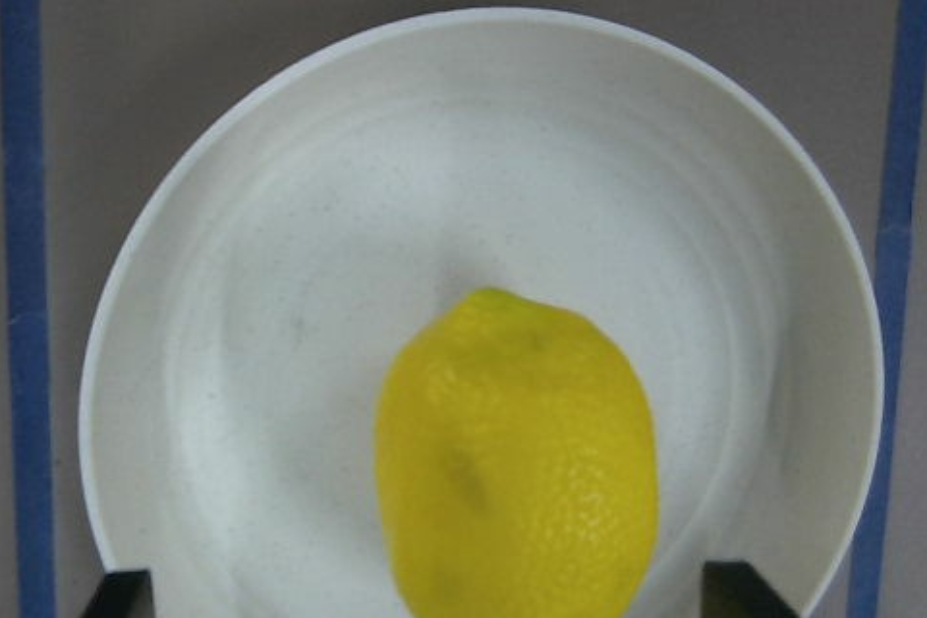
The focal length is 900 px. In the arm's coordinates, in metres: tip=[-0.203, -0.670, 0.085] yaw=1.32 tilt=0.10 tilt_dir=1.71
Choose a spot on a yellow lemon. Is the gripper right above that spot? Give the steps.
Yellow lemon: at (514, 476)
Where the gripper would land: (396, 520)
Gap right in the image ≈ 0.022 m
Gap up in the image ≈ 0.013 m
Image right, in the arm's axes = (cos(yaw), sin(yaw)) = (cos(1.32), sin(1.32)) = (0.248, 0.969)
Image up, in the arm's axes = (-sin(yaw), cos(yaw)) = (-0.969, 0.248)
Move = gap right * image right + gap up * image up = 0.022 * (0.248, 0.969) + 0.013 * (-0.969, 0.248) = (-0.007, 0.025) m
New position = tip + move = (-0.203, -0.670) + (-0.007, 0.025) = (-0.210, -0.645) m
Distance to move = sqrt((-0.007)^2 + 0.025^2) = 0.026 m
Lined up (within 0.02 m)? 0.026 >= 0.02, so no
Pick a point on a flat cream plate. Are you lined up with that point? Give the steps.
Flat cream plate: at (275, 381)
Where the gripper would land: (396, 520)
Gap right in the image ≈ -0.025 m
Gap up in the image ≈ 0.021 m
Image right, in the arm's axes = (cos(yaw), sin(yaw)) = (cos(1.32), sin(1.32)) = (0.248, 0.969)
Image up, in the arm's axes = (-sin(yaw), cos(yaw)) = (-0.969, 0.248)
Move = gap right * image right + gap up * image up = -0.025 * (0.248, 0.969) + 0.021 * (-0.969, 0.248) = (-0.027, -0.019) m
New position = tip + move = (-0.203, -0.670) + (-0.027, -0.019) = (-0.230, -0.689) m
Distance to move = sqrt((-0.027)^2 + (-0.019)^2) = 0.033 m
Lined up (within 0.02 m)? 0.033 >= 0.02, so no
